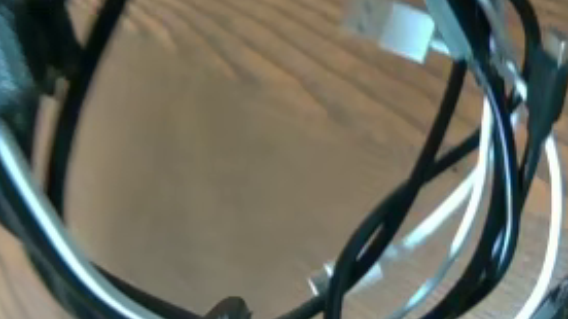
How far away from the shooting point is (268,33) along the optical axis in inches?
16.28

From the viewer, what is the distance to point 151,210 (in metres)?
0.48

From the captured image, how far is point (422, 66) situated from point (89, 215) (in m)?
0.32

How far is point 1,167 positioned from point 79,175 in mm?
456

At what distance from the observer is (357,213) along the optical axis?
1.119 feet

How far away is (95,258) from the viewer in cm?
52.2

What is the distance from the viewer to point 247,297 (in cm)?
39.3

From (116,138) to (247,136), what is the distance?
154mm

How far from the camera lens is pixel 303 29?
1.279 ft

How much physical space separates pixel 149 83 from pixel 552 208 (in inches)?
12.89

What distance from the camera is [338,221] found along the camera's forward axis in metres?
0.35

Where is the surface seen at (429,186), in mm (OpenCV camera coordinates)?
(69, 13, 311)

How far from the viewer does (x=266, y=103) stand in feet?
1.33

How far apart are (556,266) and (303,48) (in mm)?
195

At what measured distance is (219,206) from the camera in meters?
0.42

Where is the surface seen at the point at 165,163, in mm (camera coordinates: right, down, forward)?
(-78, 2, 474)

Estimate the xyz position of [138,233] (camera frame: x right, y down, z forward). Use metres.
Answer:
(-0.097, 0.050, 0.483)
